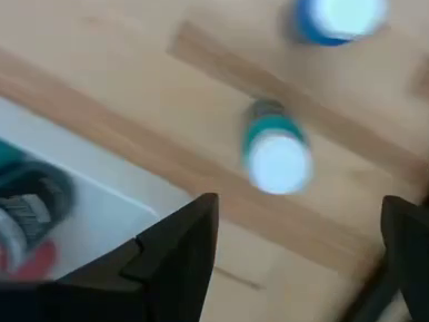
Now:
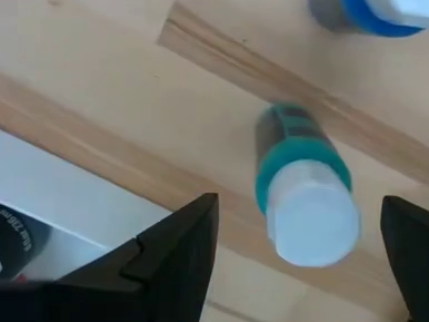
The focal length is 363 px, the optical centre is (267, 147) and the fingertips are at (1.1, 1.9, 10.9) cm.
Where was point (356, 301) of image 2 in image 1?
[322, 262]
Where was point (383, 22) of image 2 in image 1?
[323, 37]
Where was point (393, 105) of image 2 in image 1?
[347, 100]
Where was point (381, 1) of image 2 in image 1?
[317, 23]
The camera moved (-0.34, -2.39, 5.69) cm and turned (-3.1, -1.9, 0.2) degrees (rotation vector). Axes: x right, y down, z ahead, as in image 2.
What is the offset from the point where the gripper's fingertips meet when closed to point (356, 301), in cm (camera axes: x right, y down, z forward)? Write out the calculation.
Same point in image 1: (322, 262)
Lens distortion: small
Without the rotation = (322, 262) rotated by (3.1, 1.9, -0.2) degrees = (334, 241)
Disparity in y = 241 − 301 = -60 px
Pixels from centre = 241 − 147 = 94 px
Depth = (focal length × move down − pixels from centre × move ahead) / disparity = (363 × (-2.39) − 94 × 5.69) / (-60) = (-867.57 − 534.86) / (-60) = -1402.43 / (-60) = 23.4 cm
Right of the camera = (x − centre x) × depth / focal length = (356 − 267) × 23.4 / 363 = 5.7 cm
Down from the camera = (y − centre y) × depth / focal length = (301 − 147) × 23.4 / 363 = 9.9 cm
Offset = (right, down, depth) − fingertips = (5.7, 9.9, 23.4) − (1.1, 1.9, 10.9) = (4.6, 8.0, 12.5) cm
Is that point where the fingertips would close? no
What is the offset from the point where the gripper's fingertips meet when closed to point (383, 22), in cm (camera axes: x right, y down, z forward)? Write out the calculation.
Same point in image 1: (323, 37)
Lens distortion: small
Without the rotation = (323, 37) rotated by (3.1, 1.9, -0.2) degrees = (336, 14)
Disparity in x = 336 − 383 = -47 px
Pixels from centre = 336 − 267 = 69 px
Depth = (focal length × move right − pixels from centre × move ahead) / disparity = (363 × (-0.34) − 69 × 5.69) / (-47) = (-123.42 − 392.61) / (-47) = -516.03 / (-47) = 11.0 cm
Right of the camera = (x − centre x) × depth / focal length = (383 − 267) × 11.0 / 363 = 3.5 cm
Down from the camera = (y − centre y) × depth / focal length = (22 − 147) × 11.0 / 363 = -3.8 cm
Offset = (right, down, depth) − fingertips = (3.5, -3.8, 11.0) − (1.1, 1.9, 10.9) = (2.4, -5.7, 0.1) cm
Is that point where the fingertips would close? no
